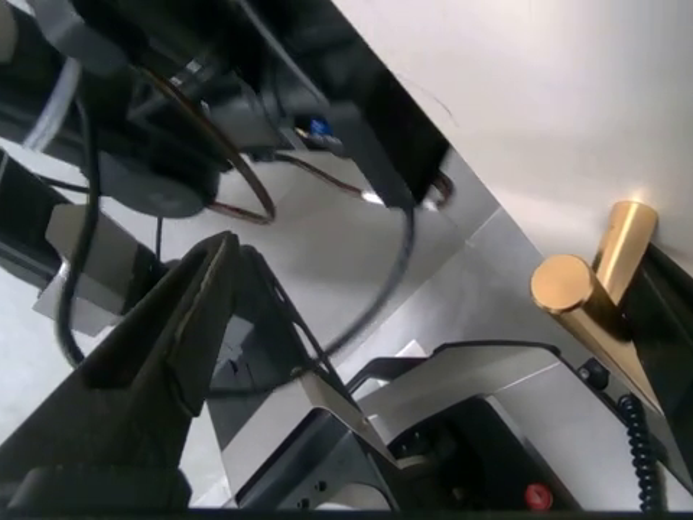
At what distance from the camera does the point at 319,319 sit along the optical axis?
105.8cm

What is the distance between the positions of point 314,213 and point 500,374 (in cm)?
42.9

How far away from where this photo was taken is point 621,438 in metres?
0.603

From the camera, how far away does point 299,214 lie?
86.6 centimetres

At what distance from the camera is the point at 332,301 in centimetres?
104.2

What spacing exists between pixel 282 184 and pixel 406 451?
0.473 meters

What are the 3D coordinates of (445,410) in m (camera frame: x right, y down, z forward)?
(0.152, 0.231, 0.713)

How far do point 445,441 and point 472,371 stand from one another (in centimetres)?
11.0

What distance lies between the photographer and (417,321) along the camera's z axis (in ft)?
3.654

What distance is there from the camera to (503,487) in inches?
25.68

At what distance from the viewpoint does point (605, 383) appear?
25.01 inches

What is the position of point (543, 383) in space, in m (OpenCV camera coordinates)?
(0.292, 0.183, 0.677)

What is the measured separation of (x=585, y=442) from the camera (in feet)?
2.064

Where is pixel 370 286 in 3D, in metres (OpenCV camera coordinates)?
(0.055, 0.059, 1.050)

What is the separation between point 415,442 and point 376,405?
8.9cm

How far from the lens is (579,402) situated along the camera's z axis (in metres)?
0.649
